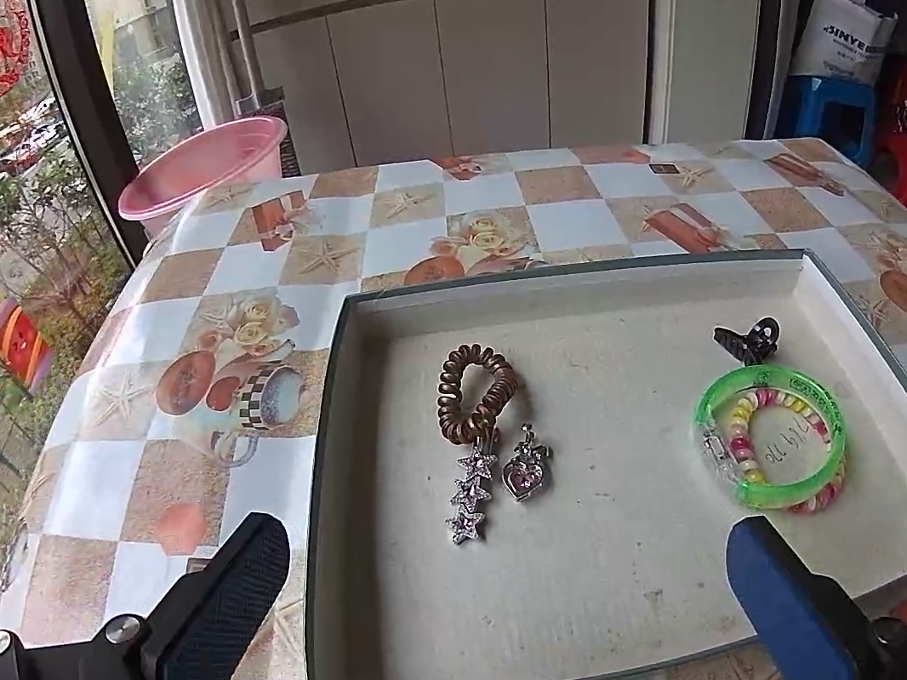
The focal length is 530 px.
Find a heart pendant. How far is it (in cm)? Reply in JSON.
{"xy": [530, 470], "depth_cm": 23.2}
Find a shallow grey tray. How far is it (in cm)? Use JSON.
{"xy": [330, 465], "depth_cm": 21.7}
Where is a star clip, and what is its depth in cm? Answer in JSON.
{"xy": [470, 500], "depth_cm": 22.2}
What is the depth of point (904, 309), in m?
0.301
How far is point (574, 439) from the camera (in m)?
0.248
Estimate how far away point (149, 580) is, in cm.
19.6
